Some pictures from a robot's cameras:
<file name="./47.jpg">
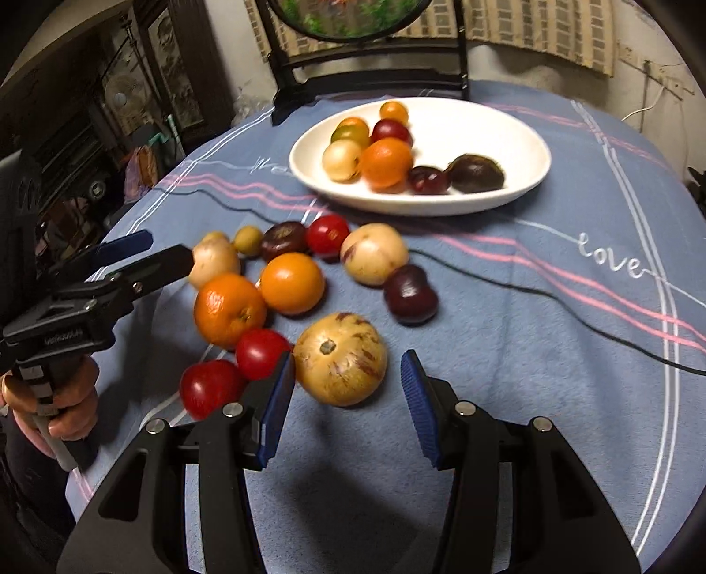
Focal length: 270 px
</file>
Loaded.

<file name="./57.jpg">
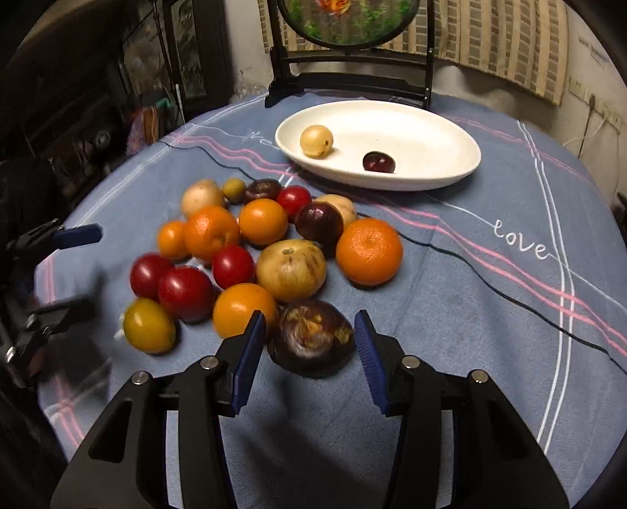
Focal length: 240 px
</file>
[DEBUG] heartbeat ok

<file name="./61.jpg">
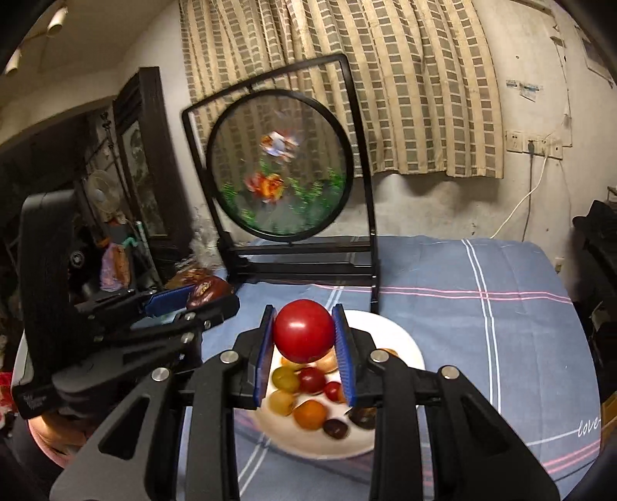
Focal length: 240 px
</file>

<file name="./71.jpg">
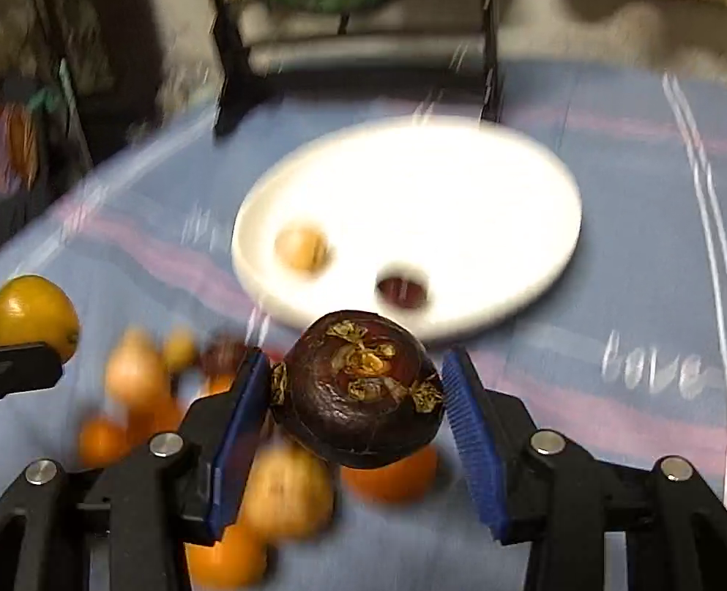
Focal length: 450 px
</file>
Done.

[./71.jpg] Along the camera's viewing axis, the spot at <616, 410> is 20.8 cm out.
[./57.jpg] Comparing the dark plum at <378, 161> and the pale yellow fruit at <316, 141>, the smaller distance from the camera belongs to the dark plum.
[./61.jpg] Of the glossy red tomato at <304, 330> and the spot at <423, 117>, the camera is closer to the glossy red tomato at <304, 330>.
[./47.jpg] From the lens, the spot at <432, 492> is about 9.2 cm away.
